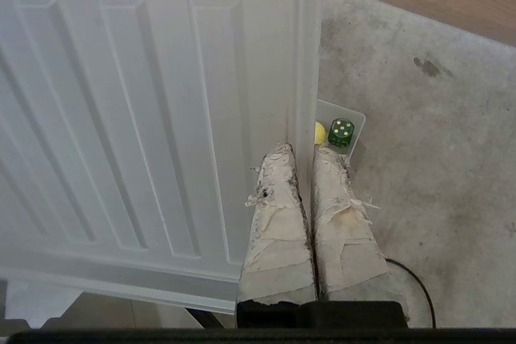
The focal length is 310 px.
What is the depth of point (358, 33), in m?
0.826
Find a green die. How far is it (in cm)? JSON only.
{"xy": [341, 128], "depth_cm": 68.1}
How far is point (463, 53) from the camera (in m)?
0.781
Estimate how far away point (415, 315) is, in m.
0.600
